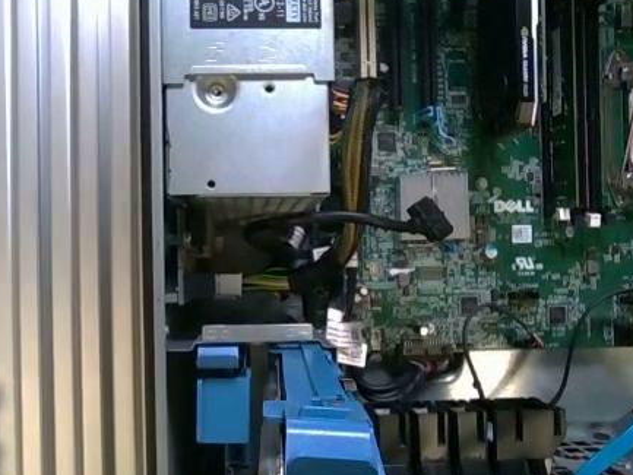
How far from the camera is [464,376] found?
1.295ft

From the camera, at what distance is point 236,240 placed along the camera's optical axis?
0.364 m

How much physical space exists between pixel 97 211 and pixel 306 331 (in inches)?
8.49

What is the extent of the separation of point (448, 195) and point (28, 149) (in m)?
0.280

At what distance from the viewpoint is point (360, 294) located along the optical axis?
0.366 m

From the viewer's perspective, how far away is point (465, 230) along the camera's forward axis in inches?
14.73

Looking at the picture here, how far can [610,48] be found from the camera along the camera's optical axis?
403mm

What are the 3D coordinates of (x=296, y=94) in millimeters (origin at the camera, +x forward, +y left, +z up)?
(226, 8, 55)

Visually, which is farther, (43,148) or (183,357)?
(43,148)

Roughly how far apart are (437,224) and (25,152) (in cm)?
27.4

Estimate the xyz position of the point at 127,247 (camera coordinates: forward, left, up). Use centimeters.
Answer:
(38.2, 12.8, -0.7)

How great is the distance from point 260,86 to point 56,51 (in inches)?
9.14

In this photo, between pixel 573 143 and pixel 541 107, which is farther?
pixel 541 107

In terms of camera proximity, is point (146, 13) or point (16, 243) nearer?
point (146, 13)

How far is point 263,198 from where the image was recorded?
228 millimetres

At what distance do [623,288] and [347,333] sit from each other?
0.205m

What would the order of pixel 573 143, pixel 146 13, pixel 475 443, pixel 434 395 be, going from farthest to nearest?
pixel 434 395
pixel 573 143
pixel 475 443
pixel 146 13

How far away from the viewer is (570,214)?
38.0 cm

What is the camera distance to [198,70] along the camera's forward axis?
0.721 ft

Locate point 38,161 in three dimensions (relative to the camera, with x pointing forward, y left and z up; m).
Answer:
(0.377, 0.189, 0.052)

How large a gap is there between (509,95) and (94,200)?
26.6 centimetres

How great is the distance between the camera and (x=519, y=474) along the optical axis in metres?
0.301

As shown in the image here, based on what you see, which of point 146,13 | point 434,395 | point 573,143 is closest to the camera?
point 146,13
